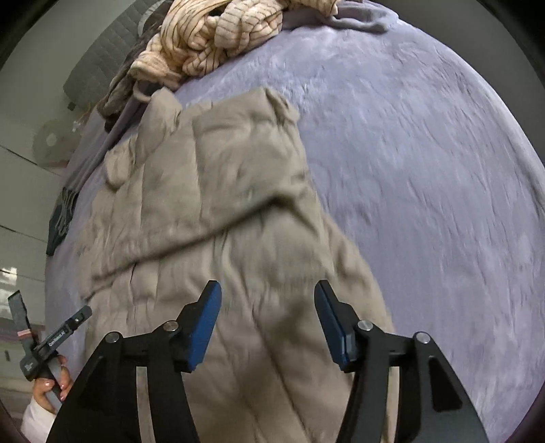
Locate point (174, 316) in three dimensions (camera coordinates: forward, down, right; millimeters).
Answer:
(178, 80, -89)

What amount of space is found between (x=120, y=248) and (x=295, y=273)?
9.28 inches

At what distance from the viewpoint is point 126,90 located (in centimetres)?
36.2

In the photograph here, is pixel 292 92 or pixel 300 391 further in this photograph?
pixel 292 92

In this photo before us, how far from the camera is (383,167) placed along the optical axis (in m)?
0.164

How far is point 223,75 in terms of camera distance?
12.93 inches

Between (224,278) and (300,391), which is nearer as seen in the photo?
(300,391)

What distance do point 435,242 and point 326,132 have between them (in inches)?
5.93

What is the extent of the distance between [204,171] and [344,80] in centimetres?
20.8

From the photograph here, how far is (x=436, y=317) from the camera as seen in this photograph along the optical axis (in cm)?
11.4

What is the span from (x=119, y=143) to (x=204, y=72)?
0.338m

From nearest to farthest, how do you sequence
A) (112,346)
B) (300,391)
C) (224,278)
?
(112,346) < (300,391) < (224,278)

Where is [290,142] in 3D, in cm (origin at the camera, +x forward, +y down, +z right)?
(18.0, -8.3, 2.1)

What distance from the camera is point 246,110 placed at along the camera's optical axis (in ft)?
0.674

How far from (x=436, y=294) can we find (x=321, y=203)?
0.423ft

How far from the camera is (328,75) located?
214 millimetres

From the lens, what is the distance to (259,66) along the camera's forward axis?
279 mm

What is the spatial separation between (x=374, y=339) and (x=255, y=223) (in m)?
0.127

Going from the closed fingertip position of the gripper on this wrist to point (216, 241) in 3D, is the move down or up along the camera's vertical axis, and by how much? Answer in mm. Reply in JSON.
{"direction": "up", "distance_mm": 29}

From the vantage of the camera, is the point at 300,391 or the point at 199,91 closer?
the point at 300,391

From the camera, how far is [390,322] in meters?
0.121

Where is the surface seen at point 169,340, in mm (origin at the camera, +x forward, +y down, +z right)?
(65, 40, -37)

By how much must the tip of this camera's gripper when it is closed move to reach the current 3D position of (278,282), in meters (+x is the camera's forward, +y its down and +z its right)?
(0.023, 0.000, 0.007)

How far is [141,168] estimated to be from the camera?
26.5 cm

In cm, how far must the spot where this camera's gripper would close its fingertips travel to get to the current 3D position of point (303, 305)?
3.1

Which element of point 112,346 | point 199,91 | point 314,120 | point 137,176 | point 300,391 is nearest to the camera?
point 112,346

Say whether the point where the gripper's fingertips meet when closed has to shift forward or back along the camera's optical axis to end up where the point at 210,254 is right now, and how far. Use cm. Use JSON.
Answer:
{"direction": "forward", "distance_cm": 5.2}
